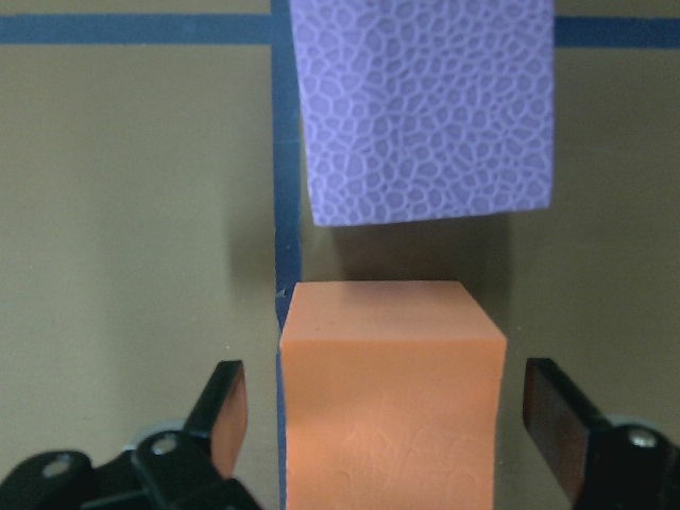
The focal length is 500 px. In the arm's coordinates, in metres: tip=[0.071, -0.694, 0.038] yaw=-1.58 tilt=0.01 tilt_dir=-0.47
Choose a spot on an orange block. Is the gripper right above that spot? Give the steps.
Orange block: at (388, 372)
Spot straight below the gripper: (384, 373)
Offset right in the picture ~ 0.000 m
Offset up in the picture ~ 0.011 m
Picture right, in the arm's axes = (cos(yaw), sin(yaw)) = (cos(-1.58), sin(-1.58)) = (-0.009, -1.000)
Picture up, in the arm's axes = (-sin(yaw), cos(yaw)) = (1.000, -0.009)
Move = offset right * picture right + offset up * picture up = 0.000 * (-0.009, -1.000) + 0.011 * (1.000, -0.009) = (0.011, 0.000) m
Goal = tip + move = (0.071, -0.694) + (0.011, 0.000) = (0.082, -0.694) m
Distance to move = sqrt(0.011**2 + 0.000**2) = 0.011 m
Lined up (within 0.02 m)? 0.011 < 0.02, so yes
